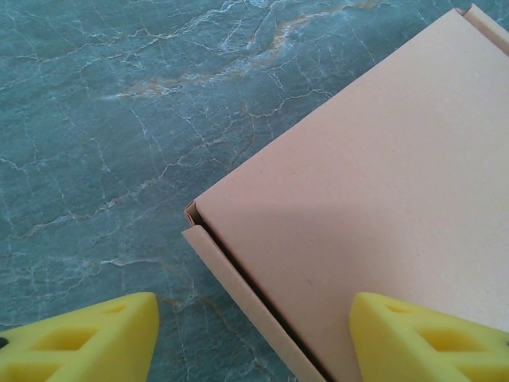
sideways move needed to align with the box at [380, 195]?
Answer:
1.7in right
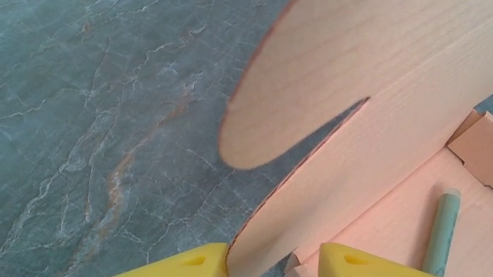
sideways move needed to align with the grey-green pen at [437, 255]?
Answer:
3.7in right
